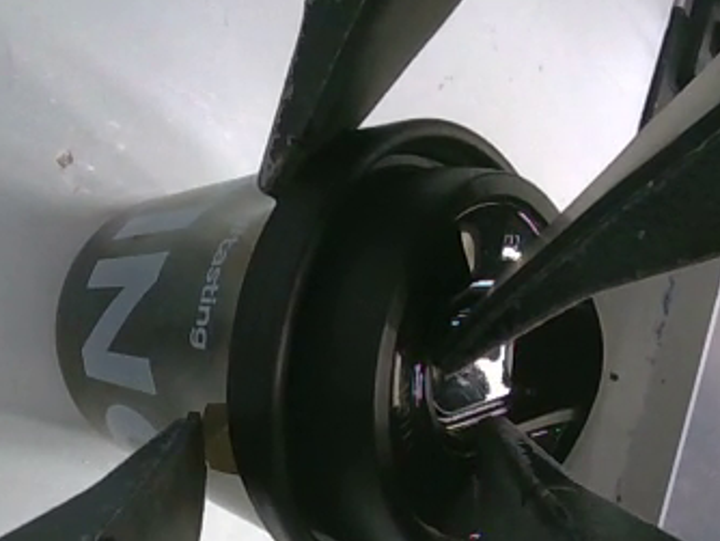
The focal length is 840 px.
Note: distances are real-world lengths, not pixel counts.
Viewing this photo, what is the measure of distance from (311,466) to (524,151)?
234 millimetres

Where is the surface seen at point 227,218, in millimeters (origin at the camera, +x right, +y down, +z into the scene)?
(-26, -10, 165)

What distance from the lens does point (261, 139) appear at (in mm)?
250

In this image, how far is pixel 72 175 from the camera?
0.208 m

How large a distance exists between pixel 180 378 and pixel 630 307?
0.299 metres

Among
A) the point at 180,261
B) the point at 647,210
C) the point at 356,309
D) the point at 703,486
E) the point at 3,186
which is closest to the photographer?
the point at 647,210

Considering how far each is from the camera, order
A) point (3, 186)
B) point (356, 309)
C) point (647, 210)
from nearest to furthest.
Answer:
point (647, 210) → point (356, 309) → point (3, 186)

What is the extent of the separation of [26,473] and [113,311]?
0.169ft

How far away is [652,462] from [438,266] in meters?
0.342

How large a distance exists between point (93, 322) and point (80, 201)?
0.118 feet

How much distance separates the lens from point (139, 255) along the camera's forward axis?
0.182 metres

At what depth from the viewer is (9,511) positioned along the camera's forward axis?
19.6 centimetres

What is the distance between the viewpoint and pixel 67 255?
0.207 meters

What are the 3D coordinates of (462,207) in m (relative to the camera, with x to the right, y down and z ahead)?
(0.017, -0.010, 0.146)

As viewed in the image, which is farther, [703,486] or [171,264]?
[703,486]

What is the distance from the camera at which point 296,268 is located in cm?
13.3

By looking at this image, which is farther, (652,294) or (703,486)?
(703,486)

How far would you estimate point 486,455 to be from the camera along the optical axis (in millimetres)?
130

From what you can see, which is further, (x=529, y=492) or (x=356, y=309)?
(x=356, y=309)

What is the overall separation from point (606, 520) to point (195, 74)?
176mm

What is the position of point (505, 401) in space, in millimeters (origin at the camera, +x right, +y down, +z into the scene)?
(28, 25, 159)

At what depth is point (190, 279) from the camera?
0.529ft

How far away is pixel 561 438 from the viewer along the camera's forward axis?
0.166 meters
